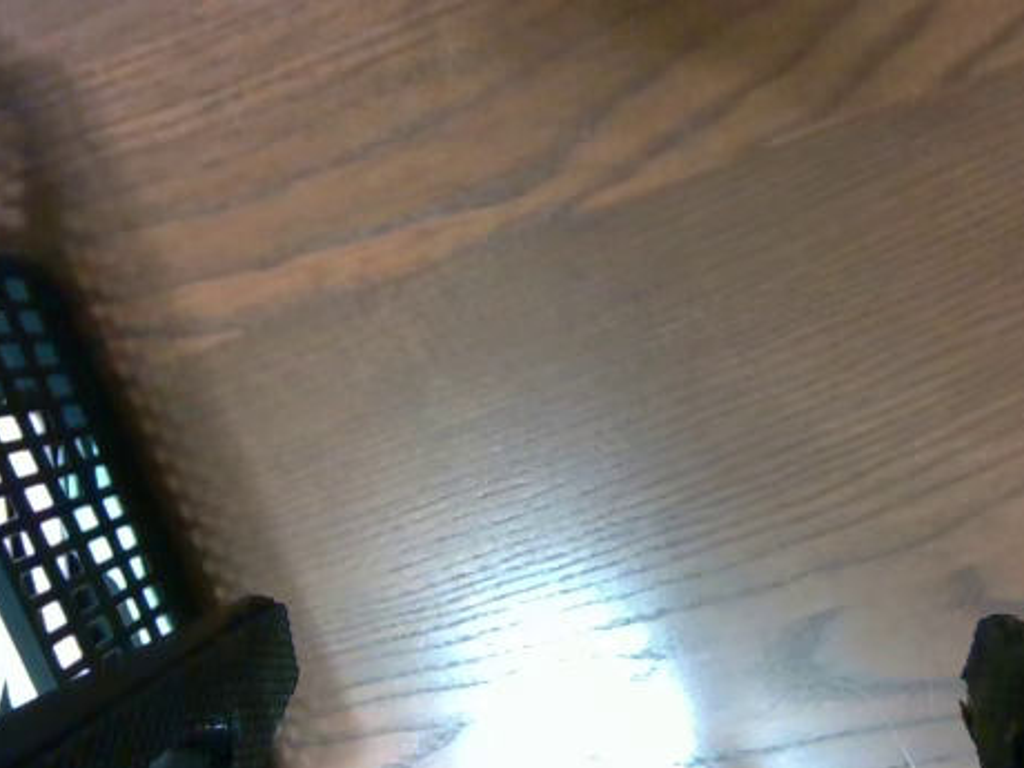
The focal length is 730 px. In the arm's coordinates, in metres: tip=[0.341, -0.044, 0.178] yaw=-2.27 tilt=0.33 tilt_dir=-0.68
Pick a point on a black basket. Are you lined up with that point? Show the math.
Black basket: pixel (67, 548)
Spot straight below the gripper: (630, 438)
Gap right in the picture: about -0.188 m
Gap up in the picture: about -0.030 m
Picture right, in the arm's axes = (cos(yaw), sin(yaw)) = (cos(-2.27), sin(-2.27)) = (-0.644, -0.765)
Picture up, in the arm's axes = (-sin(yaw), cos(yaw)) = (0.765, -0.644)
Move = gap right * picture right + gap up * picture up = -0.188 * (-0.644, -0.765) + (-0.030) * (0.765, -0.644) = (0.098, 0.163) m
Goal = tip + move = (0.341, -0.044) + (0.098, 0.163) = (0.439, 0.119) m
Distance to move = sqrt(0.098^2 + 0.163^2) = 0.190 m
Lined up (within 0.02 m)? 0.190 >= 0.02, so no
